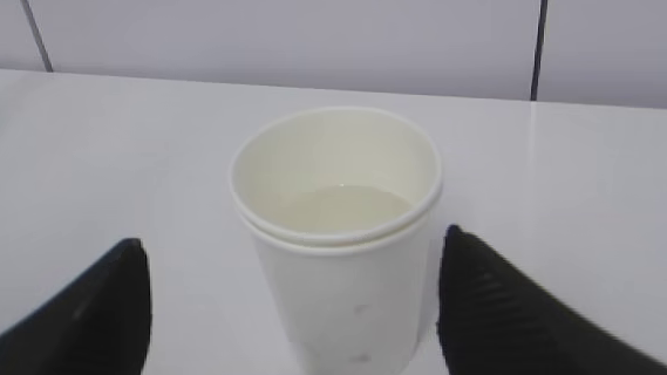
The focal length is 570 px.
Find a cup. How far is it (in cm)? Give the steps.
Location: (337, 185)
Edges: (310, 110), (409, 360)
Size in pixels = √((409 - 310)² + (360 - 110)²) = 269 px
Real size ≈ 10.3 cm
Depth = focal length · real size / size in pixels = 570 · 10.3 / 269 = 21.8 cm
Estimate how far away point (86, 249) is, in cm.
30.9
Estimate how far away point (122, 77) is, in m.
0.484
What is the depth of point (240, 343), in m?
0.245
